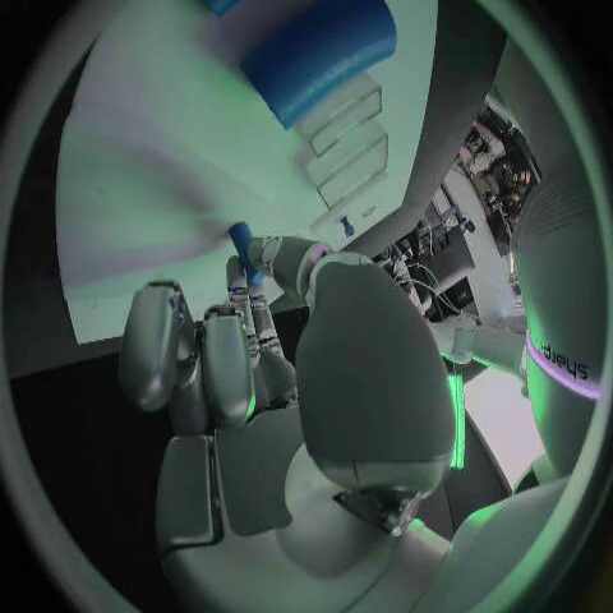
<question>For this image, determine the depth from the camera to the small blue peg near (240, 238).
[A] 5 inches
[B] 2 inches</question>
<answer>A</answer>
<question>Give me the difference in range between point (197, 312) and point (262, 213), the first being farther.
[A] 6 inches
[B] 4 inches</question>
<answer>B</answer>
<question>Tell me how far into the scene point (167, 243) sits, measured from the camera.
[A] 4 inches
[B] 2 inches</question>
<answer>A</answer>
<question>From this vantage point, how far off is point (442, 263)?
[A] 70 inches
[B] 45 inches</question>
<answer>B</answer>
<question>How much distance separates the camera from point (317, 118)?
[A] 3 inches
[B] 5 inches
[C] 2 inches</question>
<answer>A</answer>
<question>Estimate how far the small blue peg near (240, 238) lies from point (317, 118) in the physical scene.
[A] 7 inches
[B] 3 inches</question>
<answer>B</answer>
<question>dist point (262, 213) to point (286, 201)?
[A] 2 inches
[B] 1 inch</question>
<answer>B</answer>
